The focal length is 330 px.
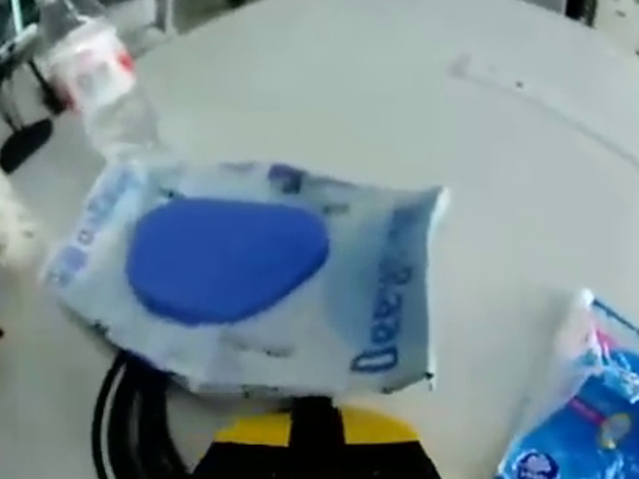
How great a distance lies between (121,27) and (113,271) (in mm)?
1765

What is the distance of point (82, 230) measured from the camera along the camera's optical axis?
0.549 feet

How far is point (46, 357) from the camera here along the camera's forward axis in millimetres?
138

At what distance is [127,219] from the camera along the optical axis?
0.18 metres

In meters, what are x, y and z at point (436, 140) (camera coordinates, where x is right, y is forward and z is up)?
(0.078, 0.206, 0.067)

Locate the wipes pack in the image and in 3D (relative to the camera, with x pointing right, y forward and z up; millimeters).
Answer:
(243, 277), at (-34, 144, -17)

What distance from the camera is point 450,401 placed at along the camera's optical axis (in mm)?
114

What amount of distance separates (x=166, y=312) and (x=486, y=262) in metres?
0.16

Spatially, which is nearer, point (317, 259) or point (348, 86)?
point (317, 259)

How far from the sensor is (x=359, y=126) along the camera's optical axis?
0.727ft

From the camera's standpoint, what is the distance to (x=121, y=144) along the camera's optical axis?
0.21 m

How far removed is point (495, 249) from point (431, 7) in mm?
480

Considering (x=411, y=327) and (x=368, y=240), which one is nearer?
(x=411, y=327)

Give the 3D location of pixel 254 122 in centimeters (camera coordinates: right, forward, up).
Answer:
(-4.9, 23.9, 8.9)

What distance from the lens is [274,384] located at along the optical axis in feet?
0.38

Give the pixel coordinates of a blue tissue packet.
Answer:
(611, 434)

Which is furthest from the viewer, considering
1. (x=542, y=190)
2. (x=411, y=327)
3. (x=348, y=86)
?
(x=348, y=86)

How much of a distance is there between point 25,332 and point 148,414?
12.8cm

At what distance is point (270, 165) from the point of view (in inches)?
7.51

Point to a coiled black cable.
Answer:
[124,434]
